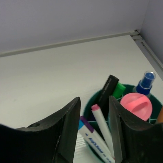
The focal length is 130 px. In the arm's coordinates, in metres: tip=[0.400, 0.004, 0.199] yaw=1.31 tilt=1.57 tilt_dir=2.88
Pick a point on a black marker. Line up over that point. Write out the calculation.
Black marker: pixel (108, 89)
Going straight down, the gripper lands at: (96, 129)
Error right in the image ≈ 0.022 m
Error up in the image ≈ 0.065 m
Image right, in the arm's axes = (cos(yaw), sin(yaw)) = (cos(1.31), sin(1.31)) = (0.258, 0.966)
Image up, in the arm's axes = (-sin(yaw), cos(yaw)) = (-0.966, 0.258)
Move = error right × image right + error up × image up = 0.022 × (0.258, 0.966) + 0.065 × (-0.966, 0.258) = (-0.057, 0.038) m
New position = tip + move = (0.400, 0.004) + (-0.057, 0.038) = (0.343, 0.042) m
Length of the move = √((-0.057)² + 0.038²) = 0.069 m
Lined up to begin with (within 0.02 m)? 0.069 ≥ 0.02, so no
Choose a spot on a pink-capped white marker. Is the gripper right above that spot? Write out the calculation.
Pink-capped white marker: pixel (101, 127)
Going straight down, the gripper lands at: (96, 129)
Error right in the image ≈ 0.009 m
Error up in the image ≈ -0.001 m
Image right, in the arm's axes = (cos(yaw), sin(yaw)) = (cos(1.31), sin(1.31)) = (0.258, 0.966)
Image up, in the arm's axes = (-sin(yaw), cos(yaw)) = (-0.966, 0.258)
Move = error right × image right + error up × image up = 0.009 × (0.258, 0.966) + (-0.001) × (-0.966, 0.258) = (0.003, 0.008) m
New position = tip + move = (0.400, 0.004) + (0.003, 0.008) = (0.403, 0.012) m
Length of the move = √(0.003² + 0.008²) = 0.009 m
Lined up (within 0.02 m)? 0.009 < 0.02, so yes
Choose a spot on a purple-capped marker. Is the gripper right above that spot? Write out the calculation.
Purple-capped marker: pixel (89, 127)
Going straight down, the gripper lands at: (96, 129)
Error right in the image ≈ -0.012 m
Error up in the image ≈ -0.003 m
Image right, in the arm's axes = (cos(yaw), sin(yaw)) = (cos(1.31), sin(1.31)) = (0.258, 0.966)
Image up, in the arm's axes = (-sin(yaw), cos(yaw)) = (-0.966, 0.258)
Move = error right × image right + error up × image up = -0.012 × (0.258, 0.966) + (-0.003) × (-0.966, 0.258) = (0.000, -0.012) m
New position = tip + move = (0.400, 0.004) + (0.000, -0.012) = (0.400, -0.008) m
Length of the move = √(0.000² + (-0.012)²) = 0.012 m
Lined up (within 0.02 m)? 0.012 < 0.02, so yes
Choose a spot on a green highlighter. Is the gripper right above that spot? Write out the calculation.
Green highlighter: pixel (119, 91)
Going straight down, the gripper lands at: (96, 129)
Error right in the image ≈ 0.040 m
Error up in the image ≈ 0.063 m
Image right, in the arm's axes = (cos(yaw), sin(yaw)) = (cos(1.31), sin(1.31)) = (0.258, 0.966)
Image up, in the arm's axes = (-sin(yaw), cos(yaw)) = (-0.966, 0.258)
Move = error right × image right + error up × image up = 0.040 × (0.258, 0.966) + 0.063 × (-0.966, 0.258) = (-0.051, 0.055) m
New position = tip + move = (0.400, 0.004) + (-0.051, 0.055) = (0.349, 0.059) m
Length of the move = √((-0.051)² + 0.055²) = 0.075 m
Lined up (within 0.02 m)? 0.075 ≥ 0.02, so no
